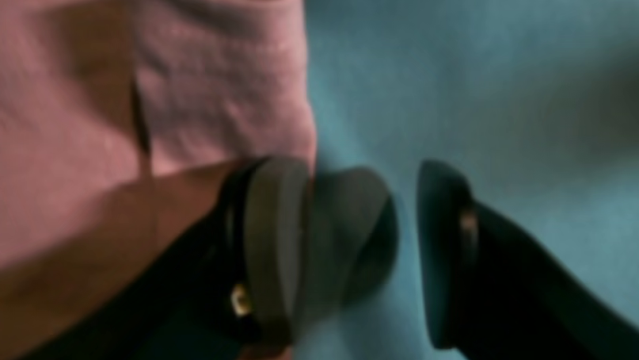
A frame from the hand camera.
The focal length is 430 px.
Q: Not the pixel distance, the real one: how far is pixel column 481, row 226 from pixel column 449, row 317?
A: 0.8 in.
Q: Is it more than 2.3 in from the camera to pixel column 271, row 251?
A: Yep.
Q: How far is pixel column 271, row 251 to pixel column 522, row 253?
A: 1.8 in.
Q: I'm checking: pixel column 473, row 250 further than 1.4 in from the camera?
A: Yep.
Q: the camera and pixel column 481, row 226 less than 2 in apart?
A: Nope.
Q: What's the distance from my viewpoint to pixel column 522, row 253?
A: 2.9 in.
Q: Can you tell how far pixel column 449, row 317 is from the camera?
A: 3.4 in.
